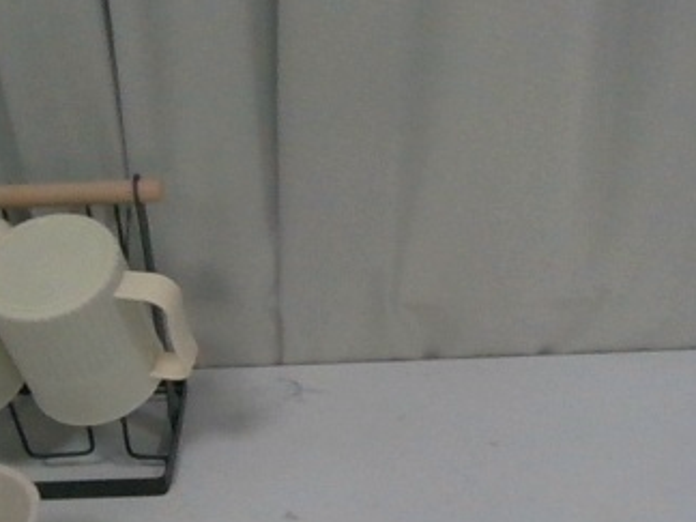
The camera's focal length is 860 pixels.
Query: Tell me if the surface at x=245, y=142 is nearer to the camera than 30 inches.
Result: yes
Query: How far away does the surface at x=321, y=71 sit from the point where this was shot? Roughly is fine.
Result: roughly 21 inches
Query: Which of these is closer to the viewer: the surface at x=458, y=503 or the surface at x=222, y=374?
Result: the surface at x=458, y=503
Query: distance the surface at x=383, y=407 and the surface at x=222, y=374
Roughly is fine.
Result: roughly 5 inches
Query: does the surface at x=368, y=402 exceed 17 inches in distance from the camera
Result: yes
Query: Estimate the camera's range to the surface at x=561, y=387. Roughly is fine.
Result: roughly 24 inches
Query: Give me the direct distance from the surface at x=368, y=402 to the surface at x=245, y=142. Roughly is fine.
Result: roughly 8 inches
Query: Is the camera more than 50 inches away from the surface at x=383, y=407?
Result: no
